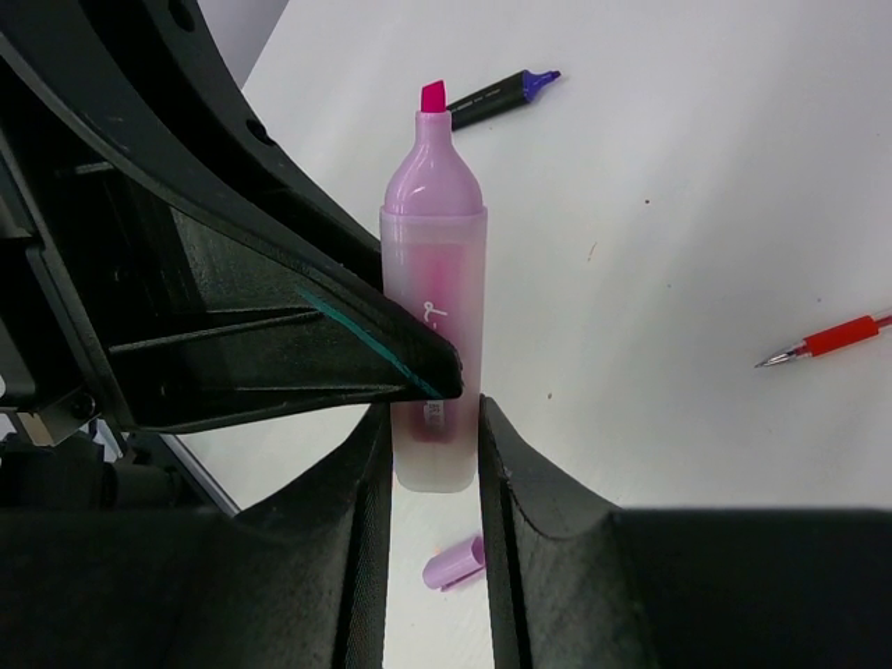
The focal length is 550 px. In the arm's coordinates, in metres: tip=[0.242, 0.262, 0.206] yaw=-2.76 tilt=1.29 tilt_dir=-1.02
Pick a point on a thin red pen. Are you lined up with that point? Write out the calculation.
Thin red pen: at (862, 328)
Spot straight below the gripper: (436, 412)
Error right in the image ≈ 0.125 m
Error up in the image ≈ 0.061 m
Image right, in the arm's axes = (cos(yaw), sin(yaw)) = (cos(-2.76), sin(-2.76)) = (-0.928, -0.372)
Image up, in the arm's axes = (-sin(yaw), cos(yaw)) = (0.372, -0.928)
Move = error right × image right + error up × image up = 0.125 × (-0.928, -0.372) + 0.061 × (0.372, -0.928) = (-0.093, -0.103) m
Target = tip + move = (0.242, 0.262) + (-0.093, -0.103) = (0.149, 0.159) m
Distance to move = √((-0.093)² + (-0.103)²) = 0.139 m
Lined up (within 0.02 m)? 0.139 ≥ 0.02, so no
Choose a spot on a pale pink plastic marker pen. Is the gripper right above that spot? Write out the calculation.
Pale pink plastic marker pen: at (432, 212)
Spot straight below the gripper: (436, 412)
Error right in the image ≈ 0.027 m
Error up in the image ≈ 0.029 m
Image right, in the arm's axes = (cos(yaw), sin(yaw)) = (cos(-2.76), sin(-2.76)) = (-0.928, -0.372)
Image up, in the arm's axes = (-sin(yaw), cos(yaw)) = (0.372, -0.928)
Move = error right × image right + error up × image up = 0.027 × (-0.928, -0.372) + 0.029 × (0.372, -0.928) = (-0.014, -0.037) m
Target = tip + move = (0.242, 0.262) + (-0.014, -0.037) = (0.228, 0.225) m
Distance to move = √((-0.014)² + (-0.037)²) = 0.040 m
Lined up (within 0.02 m)? 0.040 ≥ 0.02, so no
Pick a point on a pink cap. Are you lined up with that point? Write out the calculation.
Pink cap: at (460, 560)
Spot straight below the gripper: (436, 412)
Error right in the image ≈ -0.096 m (as if seen from straight overhead; perspective puts the point's pixel right of the landing spot)
Error up in the image ≈ -0.040 m
Image right, in the arm's axes = (cos(yaw), sin(yaw)) = (cos(-2.76), sin(-2.76)) = (-0.928, -0.372)
Image up, in the arm's axes = (-sin(yaw), cos(yaw)) = (0.372, -0.928)
Move = error right × image right + error up × image up = -0.096 × (-0.928, -0.372) + (-0.040) × (0.372, -0.928) = (0.074, 0.073) m
Target = tip + move = (0.242, 0.262) + (0.074, 0.073) = (0.316, 0.335) m
Distance to move = √(0.074² + 0.073²) = 0.104 m
Lined up (within 0.02 m)? 0.104 ≥ 0.02, so no
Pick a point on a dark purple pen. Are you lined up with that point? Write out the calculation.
Dark purple pen: at (519, 89)
Spot straight below the gripper: (436, 412)
Error right in the image ≈ -0.032 m (as if seen from straight overhead; perspective puts the point's pixel right of the landing spot)
Error up in the image ≈ 0.283 m
Image right, in the arm's axes = (cos(yaw), sin(yaw)) = (cos(-2.76), sin(-2.76)) = (-0.928, -0.372)
Image up, in the arm's axes = (-sin(yaw), cos(yaw)) = (0.372, -0.928)
Move = error right × image right + error up × image up = -0.032 × (-0.928, -0.372) + 0.283 × (0.372, -0.928) = (0.135, -0.251) m
Target = tip + move = (0.242, 0.262) + (0.135, -0.251) = (0.377, 0.011) m
Distance to move = √(0.135² + (-0.251)²) = 0.285 m
Lined up (within 0.02 m)? 0.285 ≥ 0.02, so no
